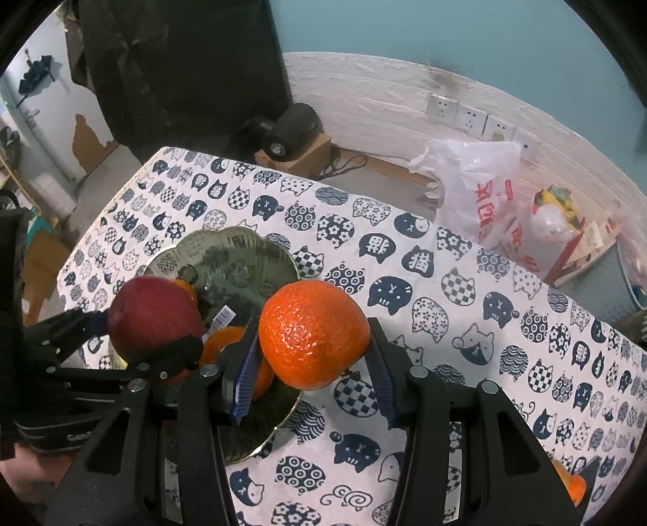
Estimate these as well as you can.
Verify: the point at (229,338) has smaller depth from the camera than the point at (289,336). (Y/N)

N

Is the point at (335,266) farther from the camera than the point at (189,317), or is it the other way around?

the point at (335,266)

How far is the point at (211,291) from me, looking through this camera? I need it in inches. Don't use digits.

eleven inches

the depth at the point at (312,386)? I need it in inches. Don't use digits.

three inches

Say the depth of the point at (481,309). I need it in inches. Don't use digits.

eight inches

In the actual world, the point at (481,309) is how far from the point at (335,266)? I need it in inches. Don't use digits.

six inches

What is the Euclidean distance between the point at (211,291) and the point at (312,386)? I need it in inches. Don't use digits.

nine inches

